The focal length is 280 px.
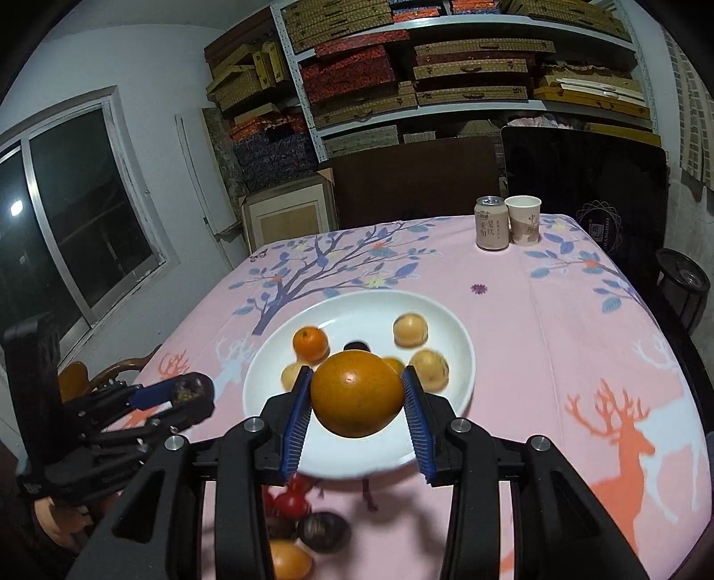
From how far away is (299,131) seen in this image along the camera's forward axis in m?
1.36

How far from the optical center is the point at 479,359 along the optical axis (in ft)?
0.94

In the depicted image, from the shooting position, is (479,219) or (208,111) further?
(208,111)

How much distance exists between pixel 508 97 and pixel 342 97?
79.1 centimetres

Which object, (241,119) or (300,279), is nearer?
(300,279)

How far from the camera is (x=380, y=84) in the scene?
0.94m

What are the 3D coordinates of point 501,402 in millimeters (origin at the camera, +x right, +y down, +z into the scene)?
(142, 98, 235)

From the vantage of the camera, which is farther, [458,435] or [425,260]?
[425,260]

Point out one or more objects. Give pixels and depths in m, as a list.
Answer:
- orange [357, 393]: 0.097 m

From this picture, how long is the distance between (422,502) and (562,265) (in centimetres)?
41.4

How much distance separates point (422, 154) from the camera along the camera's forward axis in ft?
3.74

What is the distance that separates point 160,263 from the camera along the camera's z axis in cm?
122.6

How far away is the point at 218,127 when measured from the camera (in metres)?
1.32

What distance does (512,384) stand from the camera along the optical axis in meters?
0.25

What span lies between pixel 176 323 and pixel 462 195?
5.323 ft

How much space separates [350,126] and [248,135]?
0.71 meters

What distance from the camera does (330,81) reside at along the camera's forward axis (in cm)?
96.1

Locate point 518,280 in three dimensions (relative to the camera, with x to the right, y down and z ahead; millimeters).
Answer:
(246, -36, 373)
